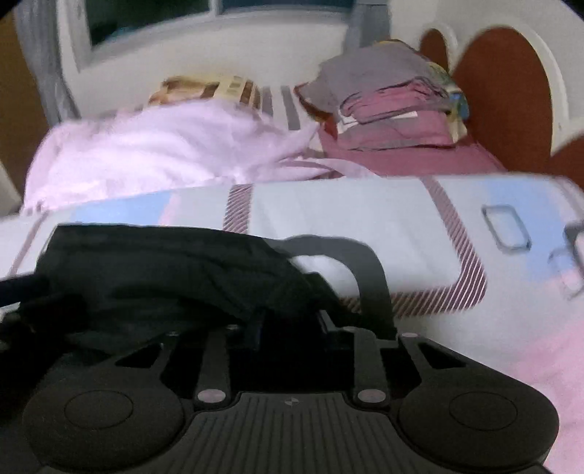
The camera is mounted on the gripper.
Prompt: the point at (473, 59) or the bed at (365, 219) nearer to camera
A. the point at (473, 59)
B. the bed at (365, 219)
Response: B

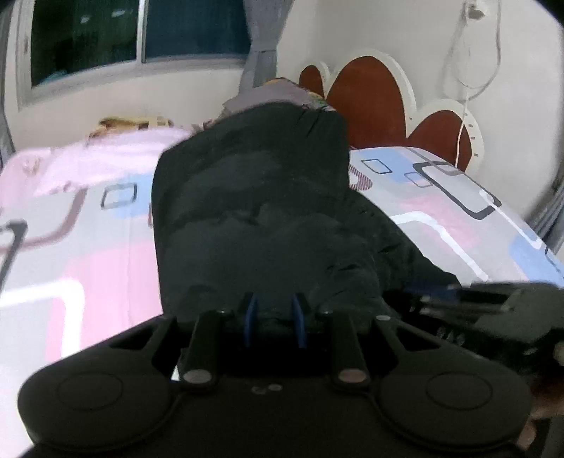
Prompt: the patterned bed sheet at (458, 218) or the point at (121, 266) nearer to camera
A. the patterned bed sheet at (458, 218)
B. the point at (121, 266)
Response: B

